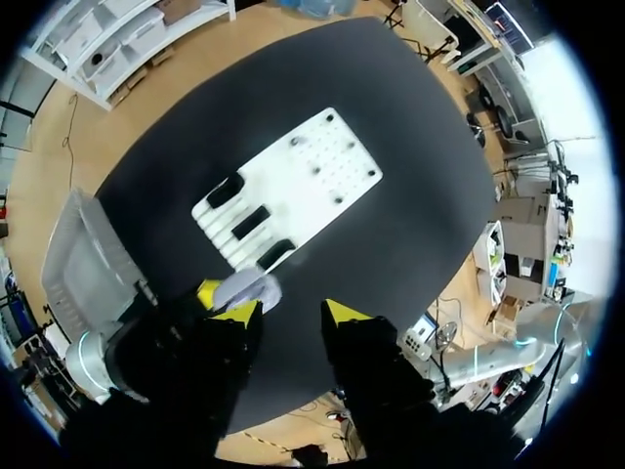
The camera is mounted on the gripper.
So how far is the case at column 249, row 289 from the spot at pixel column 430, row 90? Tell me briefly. I'd say 58.7 centimetres.
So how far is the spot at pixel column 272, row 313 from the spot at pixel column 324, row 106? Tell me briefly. I'd say 38.1 centimetres.
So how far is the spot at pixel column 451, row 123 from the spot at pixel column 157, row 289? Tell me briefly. I'd say 76.4 centimetres.
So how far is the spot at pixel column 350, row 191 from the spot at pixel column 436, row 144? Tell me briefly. I'd say 26.5 centimetres.
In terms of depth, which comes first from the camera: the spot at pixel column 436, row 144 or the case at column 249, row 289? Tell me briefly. It looks like the case at column 249, row 289 is nearer.
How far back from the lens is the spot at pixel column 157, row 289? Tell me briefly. The camera is 30.4 centimetres from the spot at pixel column 157, row 289.
